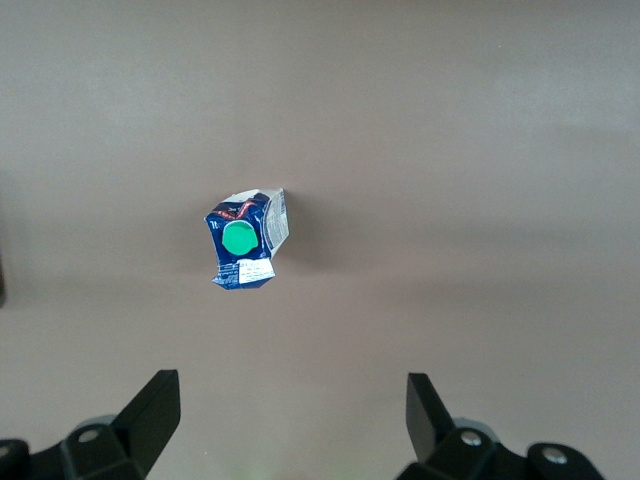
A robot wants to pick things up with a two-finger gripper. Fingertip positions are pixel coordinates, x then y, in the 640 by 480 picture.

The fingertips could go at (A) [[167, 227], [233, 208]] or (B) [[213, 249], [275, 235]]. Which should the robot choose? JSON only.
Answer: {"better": "B", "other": "finger_hits_object"}

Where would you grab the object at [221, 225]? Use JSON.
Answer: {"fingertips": [[211, 247], [279, 238]]}

